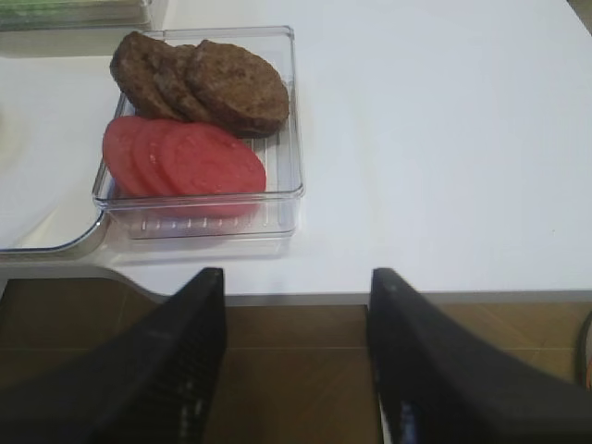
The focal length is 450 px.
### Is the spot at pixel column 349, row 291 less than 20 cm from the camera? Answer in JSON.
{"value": false}

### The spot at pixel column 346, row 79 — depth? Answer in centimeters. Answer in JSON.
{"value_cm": 43.4}

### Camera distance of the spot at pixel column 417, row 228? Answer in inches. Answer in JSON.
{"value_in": 13.0}

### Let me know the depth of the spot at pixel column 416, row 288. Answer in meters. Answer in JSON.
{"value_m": 0.300}

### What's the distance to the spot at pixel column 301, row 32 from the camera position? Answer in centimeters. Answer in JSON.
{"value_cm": 48.0}

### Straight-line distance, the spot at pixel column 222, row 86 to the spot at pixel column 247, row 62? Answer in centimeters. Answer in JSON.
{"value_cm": 4.9}

